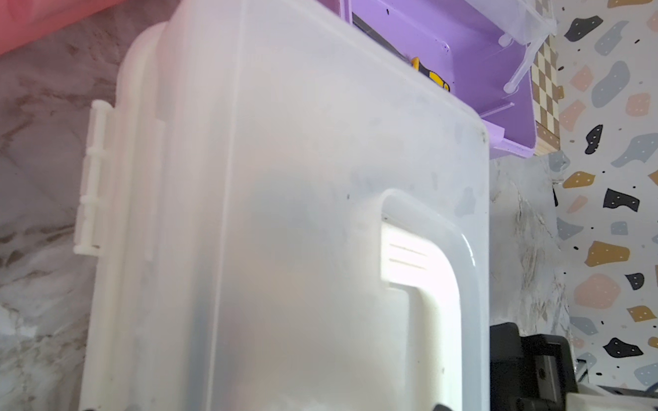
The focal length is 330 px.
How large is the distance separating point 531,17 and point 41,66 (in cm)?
36.1

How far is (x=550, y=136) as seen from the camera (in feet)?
1.864

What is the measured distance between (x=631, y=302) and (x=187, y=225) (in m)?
0.764

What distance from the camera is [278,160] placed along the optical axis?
3.77 inches

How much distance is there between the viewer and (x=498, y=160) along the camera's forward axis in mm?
512

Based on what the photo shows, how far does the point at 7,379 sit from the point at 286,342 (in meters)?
0.134

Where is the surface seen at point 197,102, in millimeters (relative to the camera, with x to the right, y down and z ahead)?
(-35, -25, 85)

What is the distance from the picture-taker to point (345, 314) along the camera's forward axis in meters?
0.111

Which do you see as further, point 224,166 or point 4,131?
point 4,131

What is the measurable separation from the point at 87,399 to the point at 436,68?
0.425m

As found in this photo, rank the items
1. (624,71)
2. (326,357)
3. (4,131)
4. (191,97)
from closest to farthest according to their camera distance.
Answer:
(191,97) < (326,357) < (4,131) < (624,71)

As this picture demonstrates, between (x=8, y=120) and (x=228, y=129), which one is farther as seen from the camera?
(x=8, y=120)

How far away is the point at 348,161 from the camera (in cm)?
11.1

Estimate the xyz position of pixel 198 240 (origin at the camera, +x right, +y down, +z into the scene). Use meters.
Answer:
(-0.034, 0.009, 0.081)

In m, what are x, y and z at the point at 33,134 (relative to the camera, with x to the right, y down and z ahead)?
(-0.141, -0.033, 0.139)

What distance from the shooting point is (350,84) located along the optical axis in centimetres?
11.2

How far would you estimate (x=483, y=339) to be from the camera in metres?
0.153

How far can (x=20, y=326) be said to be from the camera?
12.4cm

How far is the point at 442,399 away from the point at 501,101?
34.4 centimetres

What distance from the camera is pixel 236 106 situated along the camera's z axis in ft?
0.299

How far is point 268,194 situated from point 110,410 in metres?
0.070

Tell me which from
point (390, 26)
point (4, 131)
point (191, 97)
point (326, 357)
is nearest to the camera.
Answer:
point (191, 97)
